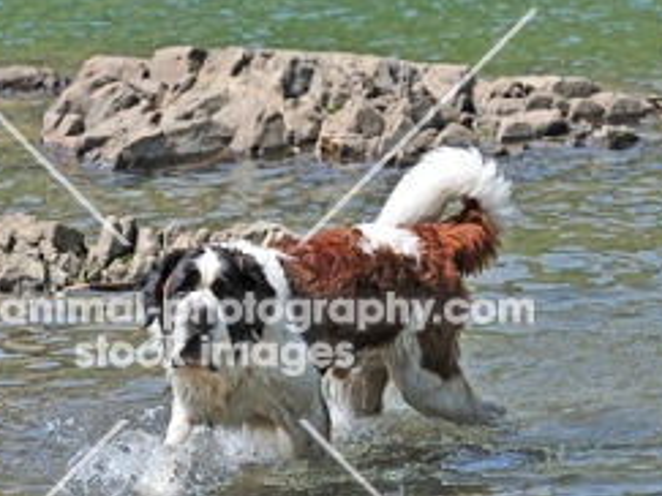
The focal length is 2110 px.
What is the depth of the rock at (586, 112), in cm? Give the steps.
Opposite edges: (568, 110), (605, 110)
True size ≈ 32.0 cm
Size in the image = 605 − 568 = 37 px
Distance = focal length × true size / size in the image = 2110 × 32.0 / 37 = 1824.9 cm
